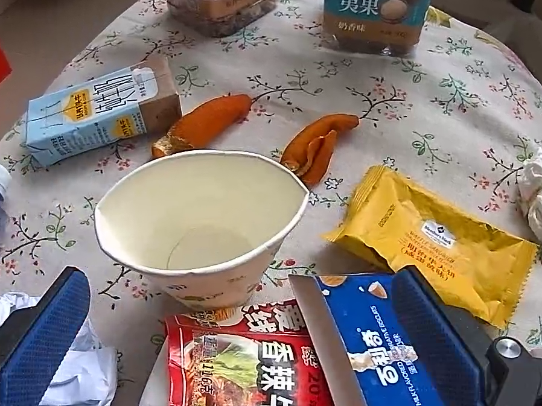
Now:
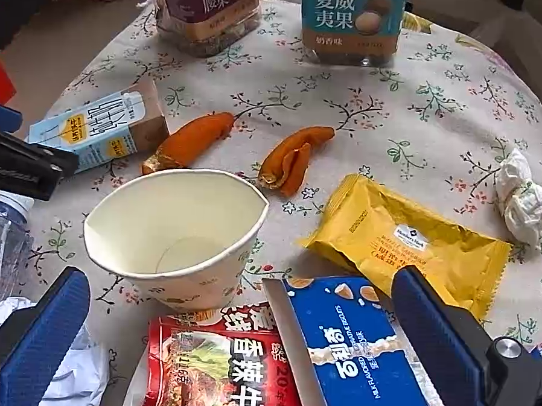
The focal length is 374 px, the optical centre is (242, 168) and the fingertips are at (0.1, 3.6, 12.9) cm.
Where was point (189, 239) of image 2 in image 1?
[212, 229]
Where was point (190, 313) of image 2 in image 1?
[208, 312]
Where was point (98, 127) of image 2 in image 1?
[105, 104]
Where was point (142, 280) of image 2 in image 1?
[163, 276]
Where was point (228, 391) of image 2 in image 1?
[257, 401]
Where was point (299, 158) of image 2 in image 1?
[324, 146]
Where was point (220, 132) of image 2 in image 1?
[237, 115]
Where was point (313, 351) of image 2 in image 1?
[353, 356]
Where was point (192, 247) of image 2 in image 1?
[216, 238]
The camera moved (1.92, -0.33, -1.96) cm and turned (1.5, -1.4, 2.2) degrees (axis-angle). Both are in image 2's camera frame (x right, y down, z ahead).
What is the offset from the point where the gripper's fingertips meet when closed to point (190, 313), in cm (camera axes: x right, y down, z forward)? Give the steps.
Same point in image 1: (208, 312)
Lens distortion: small
With the camera's turn undone = (208, 312) rotated by (-1.5, 1.4, -2.2) degrees = (223, 324)
Parallax in x = 223 - 190 = 33 px
Pixels from centre = 223 - 242 = -19 px
Depth = (focal length * move right - pixels from centre * move ahead) / parallax = (374 * 1.92 - (-19) * (-1.96)) / 33 = (718.08 - 37.24) / 33 = 680.84 / 33 = 20.6 cm
Right of the camera: about -3.1 cm
Down from the camera: about 8.5 cm
From the fingertips = (right, down, depth) - fingertips = (-3.1, 8.5, 20.6) - (0.1, 3.6, 12.9) = (-3.2, 4.9, 7.7) cm
Is that point where the fingertips would close? no
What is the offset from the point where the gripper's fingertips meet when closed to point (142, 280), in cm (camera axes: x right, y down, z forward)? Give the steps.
Same point in image 1: (163, 276)
Lens distortion: too large to triangulate
Estimated depth: about 14.7 cm
Right of the camera: about -4.2 cm
Down from the camera: about 4.7 cm
From the fingertips = (right, down, depth) - fingertips = (-4.2, 4.7, 14.7) - (0.1, 3.6, 12.9) = (-4.3, 1.1, 1.8) cm
Is that point where the fingertips would close? maybe
